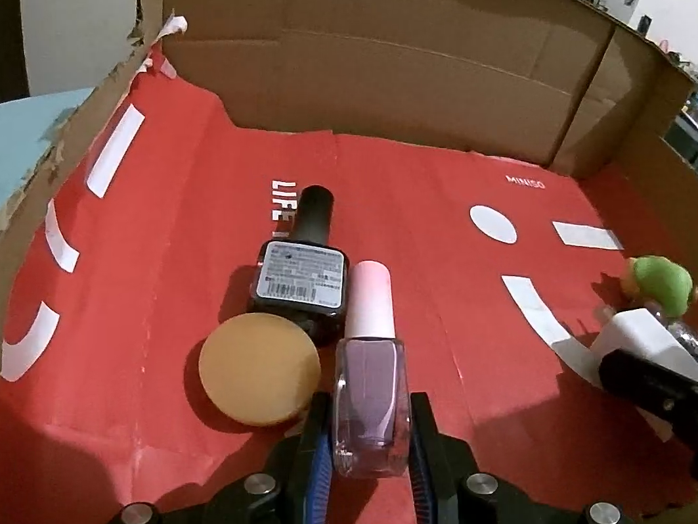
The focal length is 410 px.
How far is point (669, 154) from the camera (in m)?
0.232
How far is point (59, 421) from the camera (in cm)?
8.3
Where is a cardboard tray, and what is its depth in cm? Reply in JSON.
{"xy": [322, 23], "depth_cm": 18.6}
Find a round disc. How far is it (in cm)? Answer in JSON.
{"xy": [259, 365], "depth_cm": 12.0}
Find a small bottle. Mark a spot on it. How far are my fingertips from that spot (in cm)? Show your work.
Where the fingertips would meet: pixel (366, 408), depth ≈ 13.1 cm
Small bottle: pixel (372, 406), depth ≈ 10.3 cm
Ahead = object depth − fingertip depth = 10.3 − 13.1 = -2.8 cm
Right of the fingertips ≈ 0.2 cm
Down from the fingertips ≈ -0.8 cm
Distance = √(ahead² + right² + down²) = √((-2.8)² + 0.2² + (-0.8)²) = 2.9 cm
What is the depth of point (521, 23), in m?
0.195
